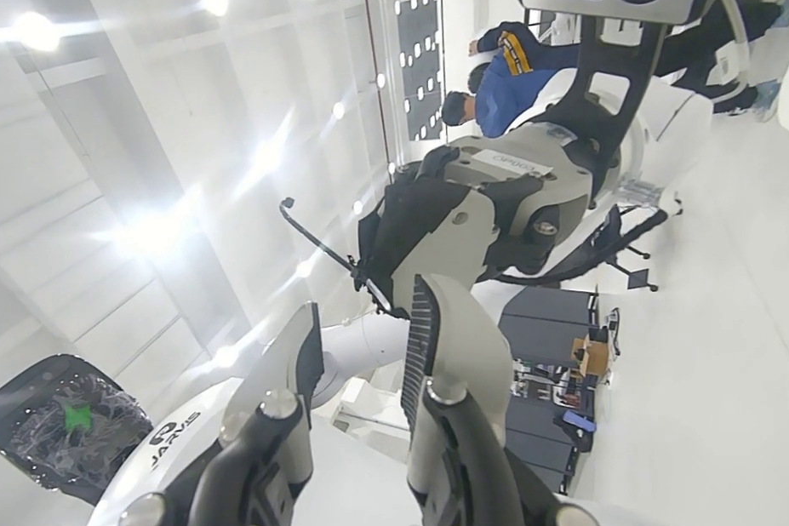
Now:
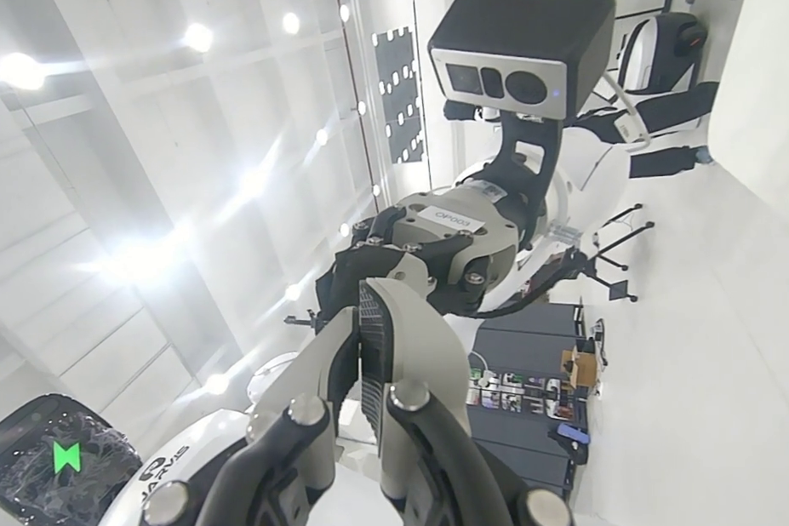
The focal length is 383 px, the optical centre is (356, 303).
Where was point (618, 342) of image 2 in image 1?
[633, 332]
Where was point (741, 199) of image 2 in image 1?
[781, 186]
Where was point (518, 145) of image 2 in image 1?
[595, 79]
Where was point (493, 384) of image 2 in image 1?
hidden
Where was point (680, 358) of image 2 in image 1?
[700, 351]
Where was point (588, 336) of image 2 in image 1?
[602, 325]
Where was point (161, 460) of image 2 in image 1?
[172, 425]
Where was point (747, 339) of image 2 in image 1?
[775, 333]
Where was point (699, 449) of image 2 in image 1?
[712, 444]
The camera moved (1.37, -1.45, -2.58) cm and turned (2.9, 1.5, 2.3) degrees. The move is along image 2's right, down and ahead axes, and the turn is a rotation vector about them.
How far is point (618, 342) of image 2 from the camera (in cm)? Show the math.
Same point in image 1: (633, 332)
Lens distortion: small
Corrected for the turn = (633, 332) rotated by (-2.9, -1.5, -2.3) degrees = (620, 340)
Shift in x = 620 - 618 = 2 px, too small to triangulate
Estimated depth ≈ 330.9 cm
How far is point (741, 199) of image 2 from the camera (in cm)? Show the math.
Same point in image 1: (781, 186)
Lens distortion: small
Corrected for the turn = (781, 186) rotated by (-2.9, -1.5, -2.3) degrees = (749, 194)
Shift in x = 749 - 741 = 8 px, too small to triangulate
Estimated depth ≈ 173.9 cm
